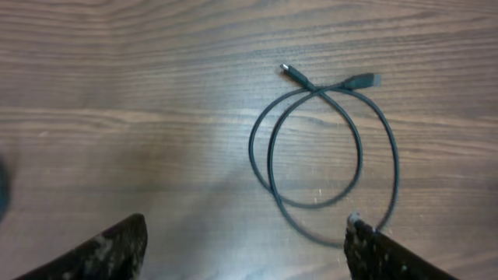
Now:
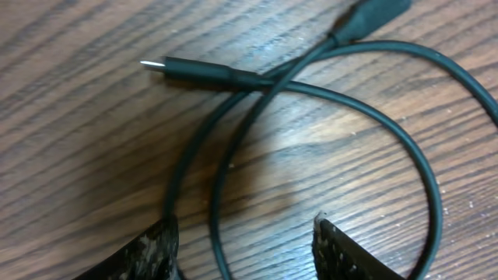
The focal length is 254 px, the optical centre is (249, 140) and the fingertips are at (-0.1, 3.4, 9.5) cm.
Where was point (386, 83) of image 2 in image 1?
[355, 110]
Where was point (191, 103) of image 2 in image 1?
[285, 85]
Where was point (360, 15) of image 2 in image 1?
[354, 81]
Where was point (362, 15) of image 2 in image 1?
[355, 81]
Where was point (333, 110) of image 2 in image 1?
[333, 111]
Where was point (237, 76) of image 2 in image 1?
[308, 83]
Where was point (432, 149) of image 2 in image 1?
[365, 143]
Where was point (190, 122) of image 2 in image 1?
[281, 92]
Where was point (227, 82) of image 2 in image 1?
[302, 83]
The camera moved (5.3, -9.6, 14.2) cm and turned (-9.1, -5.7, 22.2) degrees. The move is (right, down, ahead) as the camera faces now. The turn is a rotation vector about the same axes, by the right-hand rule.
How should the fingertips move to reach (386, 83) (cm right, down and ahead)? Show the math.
Match in image 1: (355, 110)
Lens distortion: small
Without the rotation = (355, 110) rotated by (9.1, 5.7, -22.2) degrees = (362, 19)
Shift in y = 19 - 83 = -64 px
Pixels from centre = 19 - 140 = -121 px
Depth = (focal length × move down - pixels from centre × move ahead) / shift = (254 × (-9.6) - (-121) × 14.2) / (-64) = (-2438.4 - (-1718.2)) / (-64) = -720.2 / (-64) = 11.3 cm
Right of the camera = (x - centre x) × depth / focal length = (386 - 249) × 11.3 / 254 = 6.1 cm
Down from the camera = (y - centre y) × depth / focal length = (83 - 140) × 11.3 / 254 = -2.5 cm
Offset = (right, down, depth) - fingertips = (6.1, -2.5, 11.3) - (-0.1, 3.4, 9.5) = (6.2, -5.9, 1.8) cm
Would closing now pinch that exact spot? no
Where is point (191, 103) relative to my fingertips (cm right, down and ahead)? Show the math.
Match in image 1: (285, 85)
Lens distortion: small
Without the rotation = (285, 85) rotated by (9.1, 5.7, -22.2) degrees = (280, 25)
Shift in x = 280 - 191 = 89 px
Pixels from centre = 280 - 249 = 31 px
Depth = (focal length × move right - pixels from centre × move ahead) / shift = (254 × 5.3 - 31 × 14.2) / 89 = (1346.2 - 440.2) / 89 = 906 / 89 = 10.2 cm
Right of the camera = (x - centre x) × depth / focal length = (191 - 249) × 10.2 / 254 = -2.3 cm
Down from the camera = (y - centre y) × depth / focal length = (103 - 140) × 10.2 / 254 = -1.5 cm
Offset = (right, down, depth) - fingertips = (-2.3, -1.5, 10.2) - (-0.1, 3.4, 9.5) = (-2.2, -4.9, 0.7) cm
Would closing now pinch that exact spot? no
